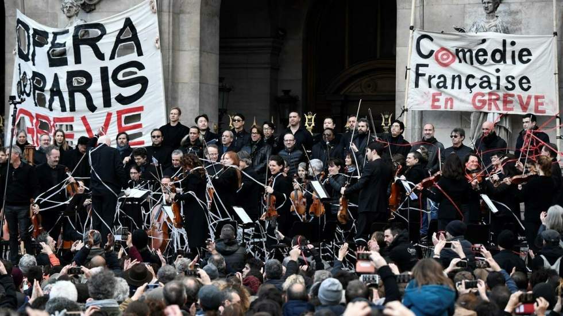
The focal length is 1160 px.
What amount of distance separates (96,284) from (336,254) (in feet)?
26.2

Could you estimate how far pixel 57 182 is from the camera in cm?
1864

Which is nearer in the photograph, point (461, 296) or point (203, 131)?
point (461, 296)

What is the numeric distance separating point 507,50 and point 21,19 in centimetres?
908

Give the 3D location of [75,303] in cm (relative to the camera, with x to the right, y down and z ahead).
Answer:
(-156, 110, 878)

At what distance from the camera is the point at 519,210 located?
54.7ft

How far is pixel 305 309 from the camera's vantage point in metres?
8.98

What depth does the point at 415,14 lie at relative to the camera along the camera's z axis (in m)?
19.7

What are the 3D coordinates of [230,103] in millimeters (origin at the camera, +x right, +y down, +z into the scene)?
(-1125, -1194, 25359)

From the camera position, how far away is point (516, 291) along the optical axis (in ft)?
33.6

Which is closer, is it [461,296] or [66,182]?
[461,296]

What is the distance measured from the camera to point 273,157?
55.6 feet

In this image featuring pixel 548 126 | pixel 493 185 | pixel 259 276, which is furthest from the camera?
pixel 548 126

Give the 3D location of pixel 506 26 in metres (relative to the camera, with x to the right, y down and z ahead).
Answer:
(3.69, -2.16, 19.03)

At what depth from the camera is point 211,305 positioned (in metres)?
8.84

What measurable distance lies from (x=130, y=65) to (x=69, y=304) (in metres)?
12.9

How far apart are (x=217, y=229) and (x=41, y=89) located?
21.0 feet

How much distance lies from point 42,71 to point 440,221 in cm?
938

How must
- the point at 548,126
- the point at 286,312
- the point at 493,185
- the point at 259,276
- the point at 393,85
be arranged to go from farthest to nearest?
the point at 393,85 > the point at 548,126 > the point at 493,185 > the point at 259,276 > the point at 286,312

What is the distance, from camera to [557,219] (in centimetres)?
1373

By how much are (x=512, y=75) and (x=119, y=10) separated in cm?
746

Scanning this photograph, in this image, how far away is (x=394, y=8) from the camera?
2472 centimetres

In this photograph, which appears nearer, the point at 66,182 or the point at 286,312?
the point at 286,312
